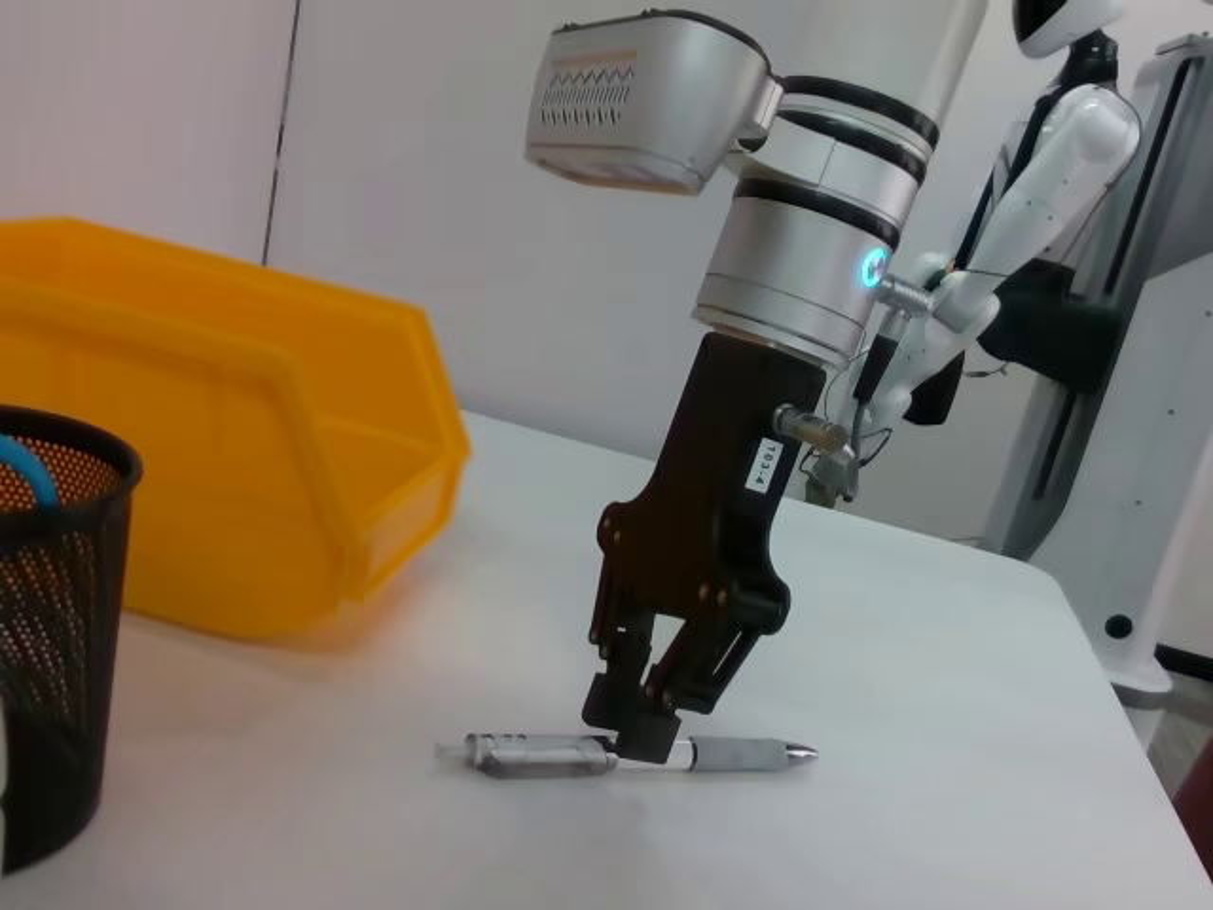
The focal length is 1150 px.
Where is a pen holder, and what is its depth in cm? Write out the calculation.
Position in the image: (48, 643)
Opposite edges: (71, 419), (71, 842)
Span in pixels = 842 - 419 = 423 px
True span ~ 11.9 cm
Depth = focal length * true span / span in pixels = 1150 * 11.9 / 423 = 32.4 cm
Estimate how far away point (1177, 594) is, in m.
2.696
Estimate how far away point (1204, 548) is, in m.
2.667
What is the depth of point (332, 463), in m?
0.408
